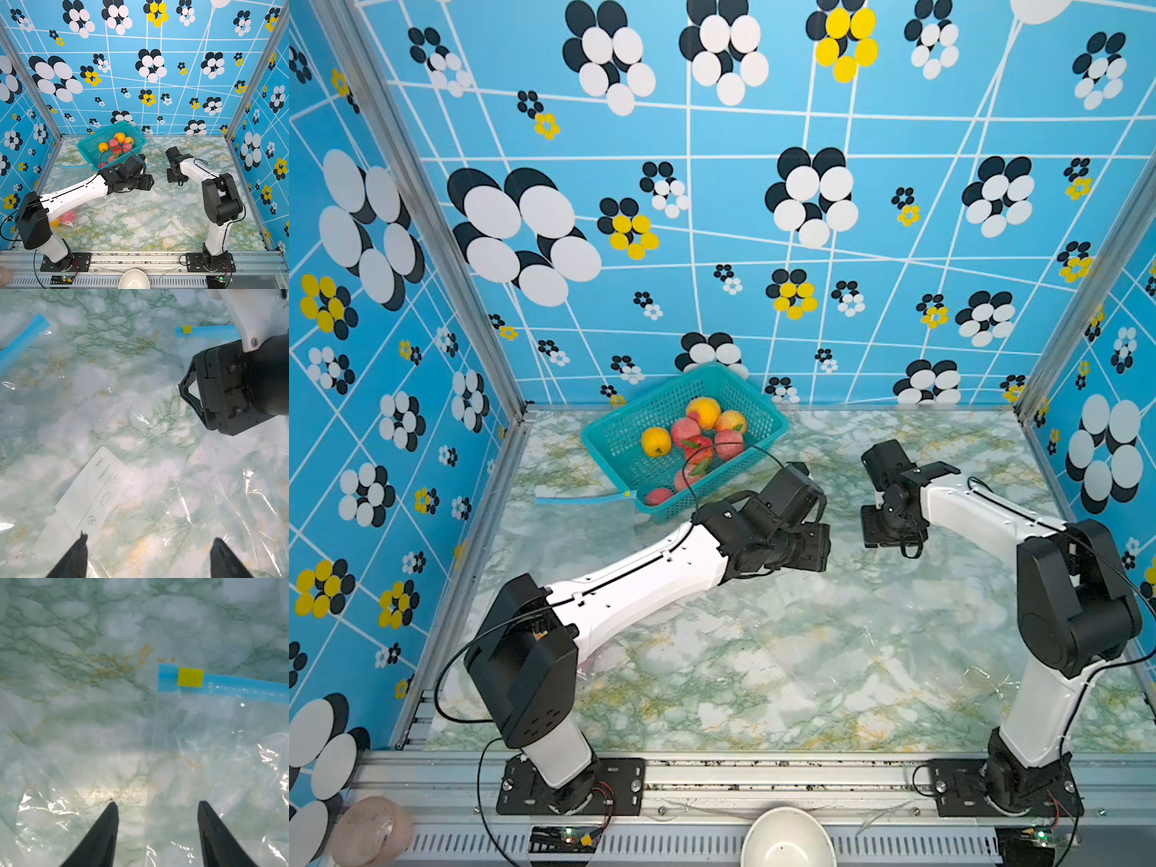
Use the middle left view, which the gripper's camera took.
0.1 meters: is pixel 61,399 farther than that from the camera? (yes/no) Yes.
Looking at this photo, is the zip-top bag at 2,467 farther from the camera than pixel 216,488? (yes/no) No.
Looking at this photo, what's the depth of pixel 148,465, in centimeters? 26.6
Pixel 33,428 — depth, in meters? 0.225
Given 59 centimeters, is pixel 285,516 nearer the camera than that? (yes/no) Yes.
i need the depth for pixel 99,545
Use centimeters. 23.4
